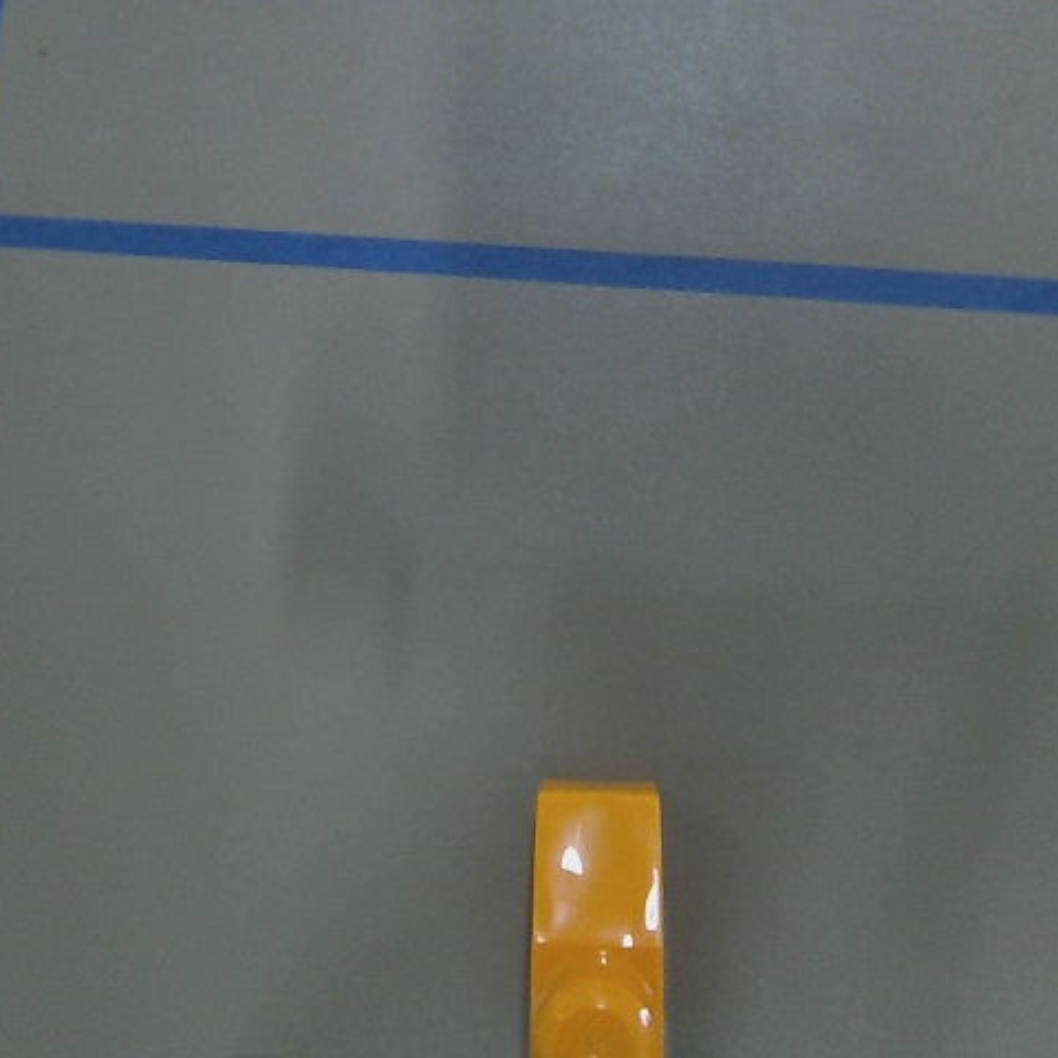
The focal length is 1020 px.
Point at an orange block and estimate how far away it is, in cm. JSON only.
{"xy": [596, 964], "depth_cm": 23.1}
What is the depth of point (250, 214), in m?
0.299
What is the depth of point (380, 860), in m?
0.280
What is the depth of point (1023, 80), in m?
0.282
